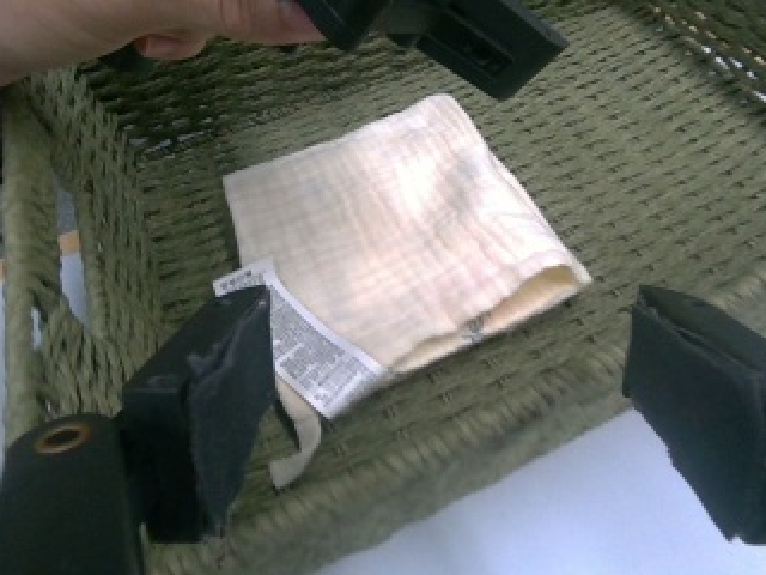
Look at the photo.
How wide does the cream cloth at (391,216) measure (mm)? approx. 126 mm
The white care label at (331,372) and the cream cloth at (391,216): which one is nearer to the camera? the white care label
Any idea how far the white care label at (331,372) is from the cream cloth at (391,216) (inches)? approx. 3.4 in
